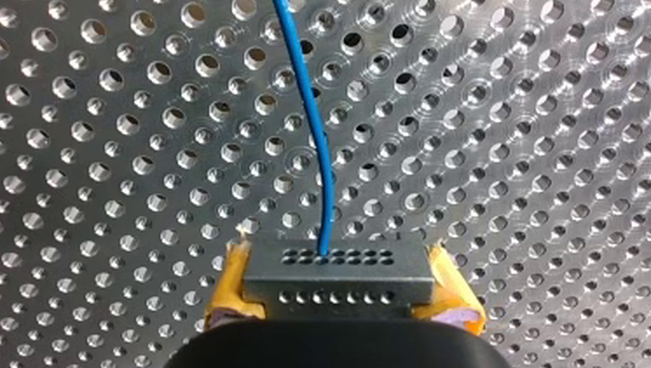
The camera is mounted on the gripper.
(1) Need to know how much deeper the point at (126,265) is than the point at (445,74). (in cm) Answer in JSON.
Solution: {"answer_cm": 4.2}
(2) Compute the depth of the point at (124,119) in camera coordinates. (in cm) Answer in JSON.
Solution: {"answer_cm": 23.1}
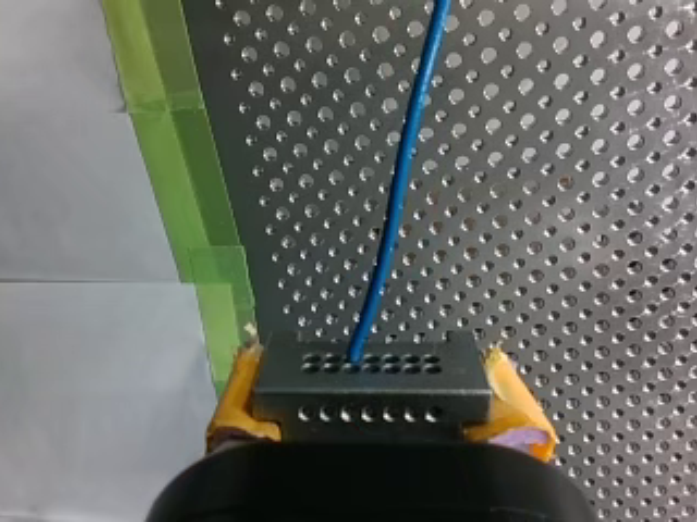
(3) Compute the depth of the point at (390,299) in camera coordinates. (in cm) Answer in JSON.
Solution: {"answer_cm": 44.6}
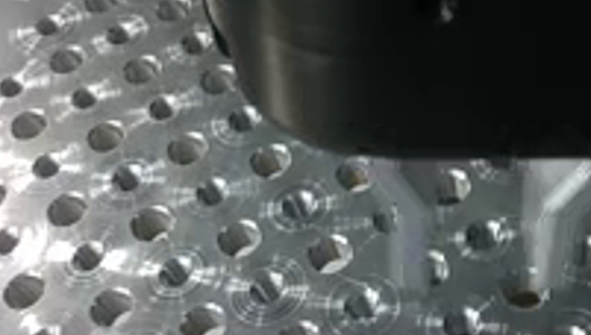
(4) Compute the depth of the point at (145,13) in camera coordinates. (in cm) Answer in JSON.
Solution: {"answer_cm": 23.4}
